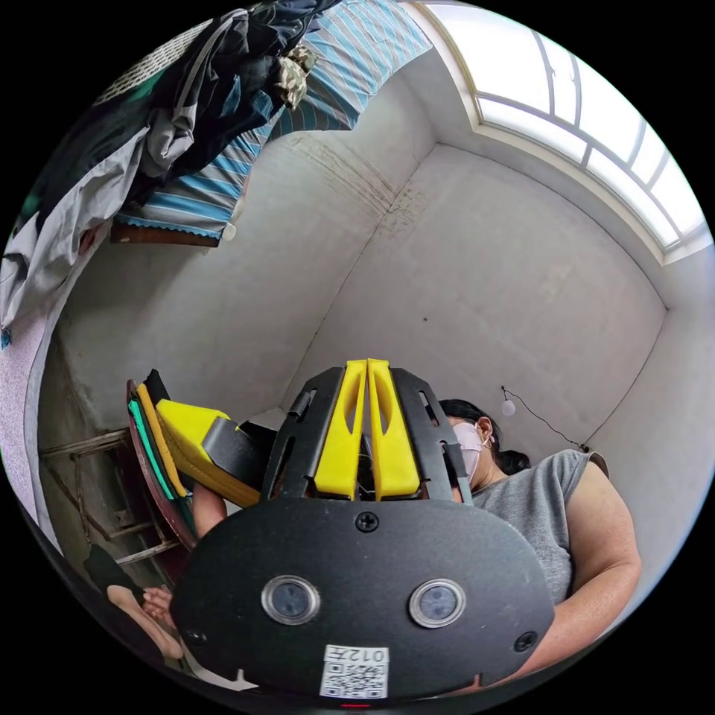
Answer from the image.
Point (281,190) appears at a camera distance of 1.22 m.
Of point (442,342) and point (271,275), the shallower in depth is point (271,275).
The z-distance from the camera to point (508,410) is 1.72 m.
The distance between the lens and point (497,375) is 1.75 m.
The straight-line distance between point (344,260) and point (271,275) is 0.89 m.
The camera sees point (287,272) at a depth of 1.83 m.
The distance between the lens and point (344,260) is 2.22 m.
